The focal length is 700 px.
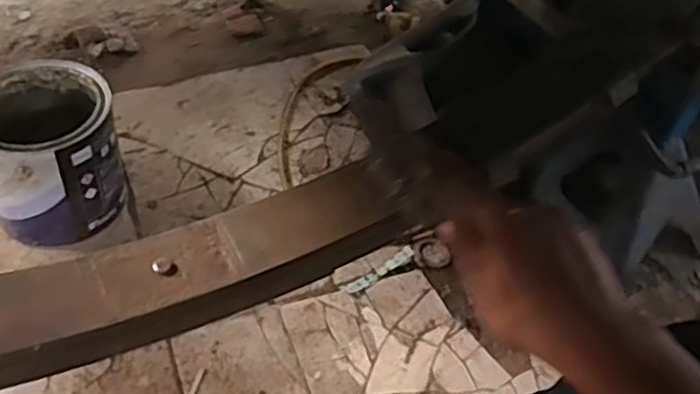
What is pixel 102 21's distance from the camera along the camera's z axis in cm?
99.6

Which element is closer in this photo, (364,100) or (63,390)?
(63,390)

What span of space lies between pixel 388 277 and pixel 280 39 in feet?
1.391

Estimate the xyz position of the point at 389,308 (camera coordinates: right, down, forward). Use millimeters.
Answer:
(42, 120, 768)

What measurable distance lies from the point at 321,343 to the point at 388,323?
7.7cm

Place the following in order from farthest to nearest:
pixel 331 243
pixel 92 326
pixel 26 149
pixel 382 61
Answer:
pixel 382 61 → pixel 26 149 → pixel 331 243 → pixel 92 326

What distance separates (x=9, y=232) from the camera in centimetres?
75.1

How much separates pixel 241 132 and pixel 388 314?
1.029 ft

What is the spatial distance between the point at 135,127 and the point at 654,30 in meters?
0.617

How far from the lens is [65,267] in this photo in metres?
0.460

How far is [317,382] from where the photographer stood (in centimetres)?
69.9

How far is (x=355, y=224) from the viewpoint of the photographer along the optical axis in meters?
0.509

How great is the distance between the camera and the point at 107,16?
3.296 feet

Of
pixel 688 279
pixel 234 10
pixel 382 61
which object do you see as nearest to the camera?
pixel 688 279

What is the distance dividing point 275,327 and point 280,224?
249 mm

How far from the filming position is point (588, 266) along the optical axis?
40.8 cm

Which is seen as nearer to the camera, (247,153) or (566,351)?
(566,351)

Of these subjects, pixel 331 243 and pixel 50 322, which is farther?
pixel 331 243

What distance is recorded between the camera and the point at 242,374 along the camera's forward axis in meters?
0.695

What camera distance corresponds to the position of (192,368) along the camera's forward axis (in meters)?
0.692

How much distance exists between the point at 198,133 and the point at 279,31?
23.8 cm

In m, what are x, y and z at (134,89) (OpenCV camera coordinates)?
(-0.294, -0.146, 0.925)

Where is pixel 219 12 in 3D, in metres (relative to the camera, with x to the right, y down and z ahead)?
(-0.200, -0.280, 1.035)
